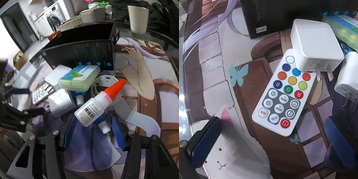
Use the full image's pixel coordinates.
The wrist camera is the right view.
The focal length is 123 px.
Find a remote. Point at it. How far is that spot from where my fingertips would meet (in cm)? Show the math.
Where the fingertips would meet: at (273, 113), depth ≈ 13.1 cm
Remote: at (284, 93), depth ≈ 11.4 cm
Ahead = object depth − fingertip depth = 11.4 − 13.1 = -1.7 cm
Right of the fingertips ≈ 1.0 cm
Down from the fingertips ≈ -2.4 cm
Total distance = √(ahead² + right² + down²) = √((-1.7)² + 1.0² + (-2.4)²) = 3.1 cm
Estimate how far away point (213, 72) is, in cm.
12.8
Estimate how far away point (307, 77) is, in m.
0.120
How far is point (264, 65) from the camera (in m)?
0.130
